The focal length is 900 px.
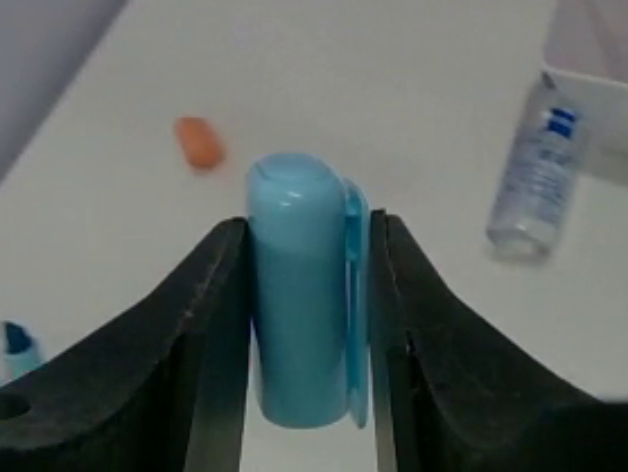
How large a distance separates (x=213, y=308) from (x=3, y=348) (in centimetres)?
55.7

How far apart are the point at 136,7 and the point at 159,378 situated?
0.706m

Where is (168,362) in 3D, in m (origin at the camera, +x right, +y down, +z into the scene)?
(-0.014, 0.012, 0.090)

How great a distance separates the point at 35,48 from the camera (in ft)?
2.441

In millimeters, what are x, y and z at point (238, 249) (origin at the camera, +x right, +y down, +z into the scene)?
(-11, 2, 131)

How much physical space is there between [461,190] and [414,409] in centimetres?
40.1

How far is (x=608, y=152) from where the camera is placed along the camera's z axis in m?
0.433

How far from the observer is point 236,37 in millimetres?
647

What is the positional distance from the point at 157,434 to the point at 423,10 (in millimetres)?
507

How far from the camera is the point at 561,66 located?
15.82 inches

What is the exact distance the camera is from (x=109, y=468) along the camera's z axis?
6.3 centimetres

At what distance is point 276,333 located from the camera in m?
0.144

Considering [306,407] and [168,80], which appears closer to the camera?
[306,407]

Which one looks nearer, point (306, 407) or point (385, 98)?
point (306, 407)

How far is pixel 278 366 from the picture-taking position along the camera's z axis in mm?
147

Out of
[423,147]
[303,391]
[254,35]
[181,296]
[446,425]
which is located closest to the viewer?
[446,425]

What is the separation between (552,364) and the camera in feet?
1.324

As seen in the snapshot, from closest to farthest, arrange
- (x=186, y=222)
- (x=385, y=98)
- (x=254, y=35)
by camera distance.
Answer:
(x=385, y=98)
(x=186, y=222)
(x=254, y=35)

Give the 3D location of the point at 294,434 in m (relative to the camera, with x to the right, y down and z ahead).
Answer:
(-0.009, 0.098, 0.462)

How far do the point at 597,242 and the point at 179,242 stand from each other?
27.0cm

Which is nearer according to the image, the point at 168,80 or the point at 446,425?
the point at 446,425

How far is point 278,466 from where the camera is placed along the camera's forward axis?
46.0 centimetres

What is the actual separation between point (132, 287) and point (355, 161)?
0.170 meters
